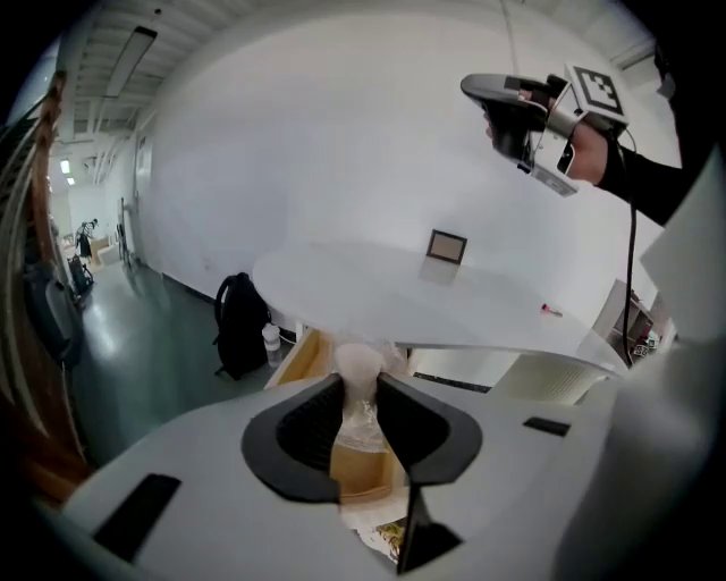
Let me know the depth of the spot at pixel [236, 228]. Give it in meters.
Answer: 0.882 m
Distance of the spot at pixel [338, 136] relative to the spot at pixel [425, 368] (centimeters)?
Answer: 124.0 cm
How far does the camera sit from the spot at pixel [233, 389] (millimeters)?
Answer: 795 mm
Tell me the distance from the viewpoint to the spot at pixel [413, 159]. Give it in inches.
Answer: 21.8 in
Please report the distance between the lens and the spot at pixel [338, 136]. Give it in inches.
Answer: 22.7 in
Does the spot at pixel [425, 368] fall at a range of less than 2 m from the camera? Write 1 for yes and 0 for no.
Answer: 1
